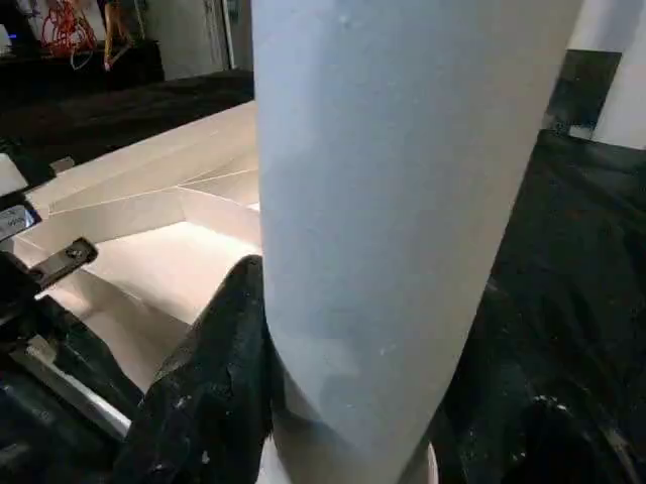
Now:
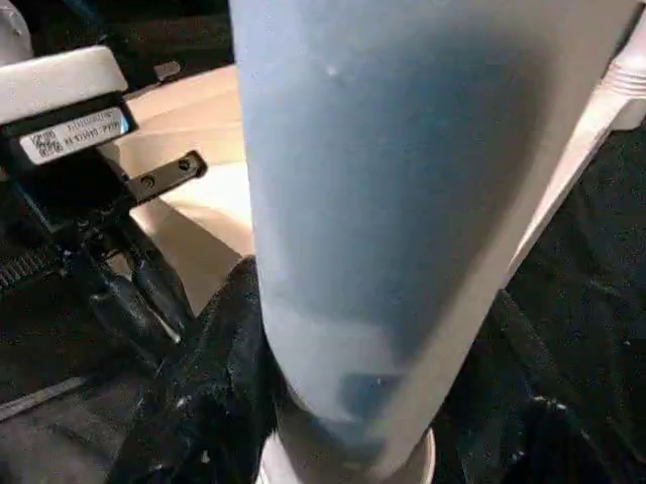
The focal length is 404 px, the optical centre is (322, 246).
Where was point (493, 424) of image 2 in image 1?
on the gripper
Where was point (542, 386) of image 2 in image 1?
on the gripper
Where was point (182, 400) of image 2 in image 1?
on the gripper
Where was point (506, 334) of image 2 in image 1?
on the gripper
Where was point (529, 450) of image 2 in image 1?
on the gripper
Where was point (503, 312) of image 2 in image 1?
on the gripper
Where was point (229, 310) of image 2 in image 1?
on the gripper
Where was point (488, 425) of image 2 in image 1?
on the gripper
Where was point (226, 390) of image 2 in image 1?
on the gripper
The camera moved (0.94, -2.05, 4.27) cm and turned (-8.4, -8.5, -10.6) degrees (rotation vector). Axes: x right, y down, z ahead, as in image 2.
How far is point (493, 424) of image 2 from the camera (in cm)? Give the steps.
Same point in image 1: it moves with the camera, so can't triangulate
Depth ≈ 6.5 cm
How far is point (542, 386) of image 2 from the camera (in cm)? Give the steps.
Same point in image 1: it moves with the camera, so can't triangulate
Depth ≈ 5.8 cm
